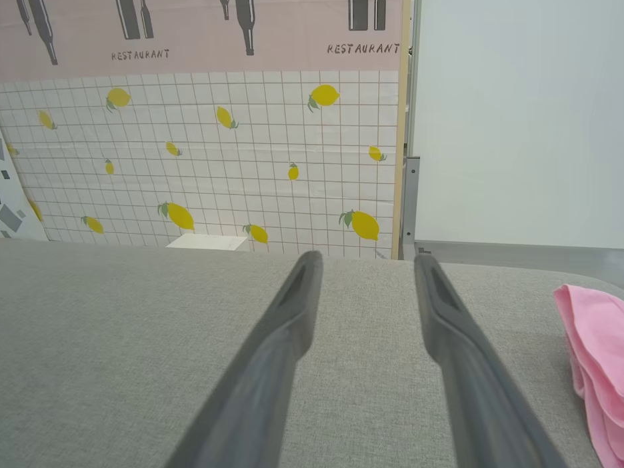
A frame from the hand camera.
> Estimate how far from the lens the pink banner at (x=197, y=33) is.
85.4 centimeters.
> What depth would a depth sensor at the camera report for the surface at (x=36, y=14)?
94.1 centimeters.
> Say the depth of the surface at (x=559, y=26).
71.5 centimeters.
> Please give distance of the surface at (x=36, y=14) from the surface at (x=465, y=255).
142.2 centimeters.
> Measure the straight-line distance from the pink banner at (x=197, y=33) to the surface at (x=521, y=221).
104.1 centimeters.
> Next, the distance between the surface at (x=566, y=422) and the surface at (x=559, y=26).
92.2 centimeters.
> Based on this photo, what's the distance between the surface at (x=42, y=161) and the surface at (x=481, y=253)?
145.9 centimeters.
